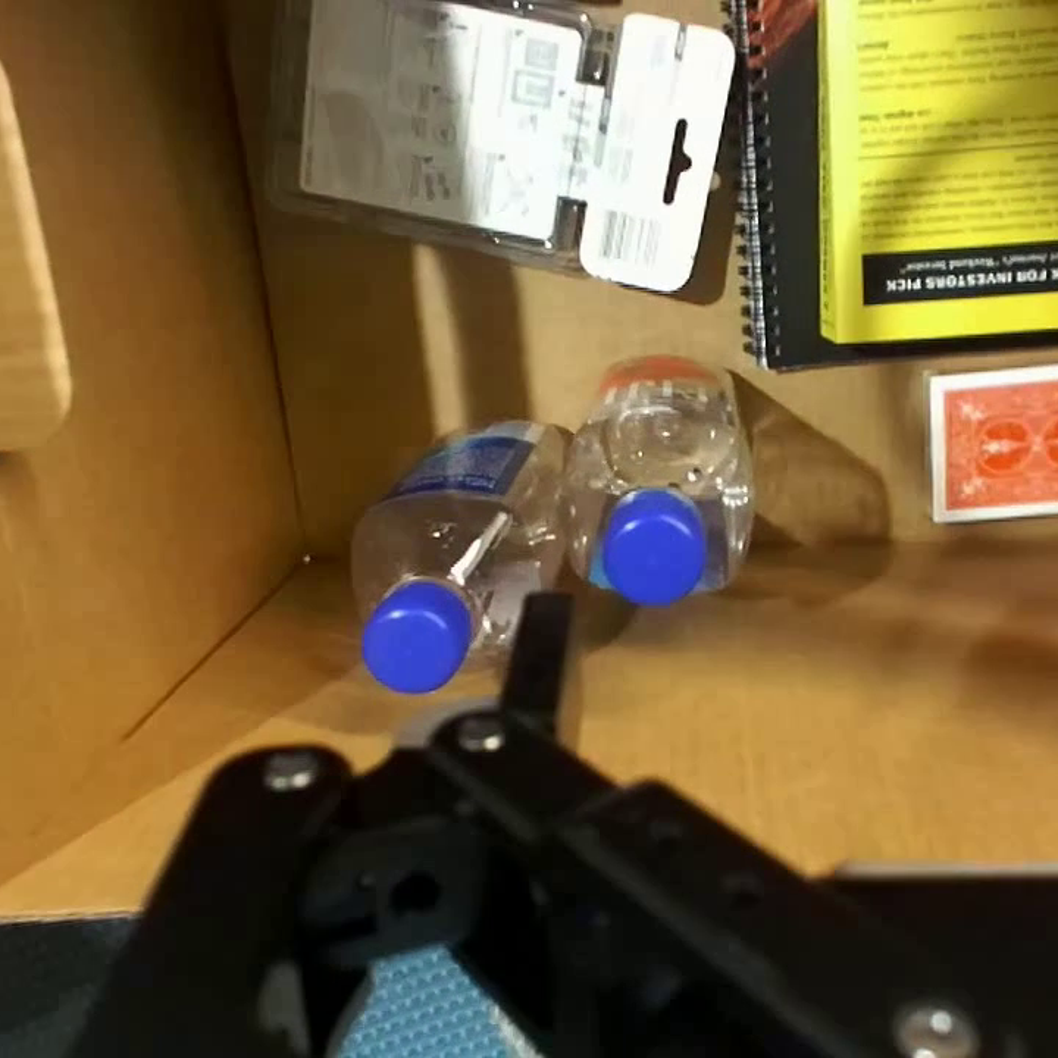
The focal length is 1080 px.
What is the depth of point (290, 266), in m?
0.462
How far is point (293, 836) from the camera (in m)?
0.098
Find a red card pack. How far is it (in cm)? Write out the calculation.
Pixel: (1039, 428)
Edge pixels: (1036, 368), (1047, 514)
Apparent span = sqrt((1047 - 1036)**2 + (514 - 368)**2) = 146 px
Actual span ~ 6.5 cm
Depth = focal length * actual span / apparent span = 1080 * 6.5 / 146 = 48.1 cm
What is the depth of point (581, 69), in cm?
41.6
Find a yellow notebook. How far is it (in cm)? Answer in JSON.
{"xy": [1013, 108], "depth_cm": 40.1}
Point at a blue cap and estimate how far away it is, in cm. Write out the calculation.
Pixel: (418, 629)
Edge pixels: (391, 689), (443, 583)
Apparent span = sqrt((443 - 391)**2 + (689 - 583)**2) = 118 px
Actual span ~ 3.5 cm
Depth = focal length * actual span / apparent span = 1080 * 3.5 / 118 = 32.0 cm
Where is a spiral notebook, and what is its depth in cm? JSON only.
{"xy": [783, 291], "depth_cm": 45.1}
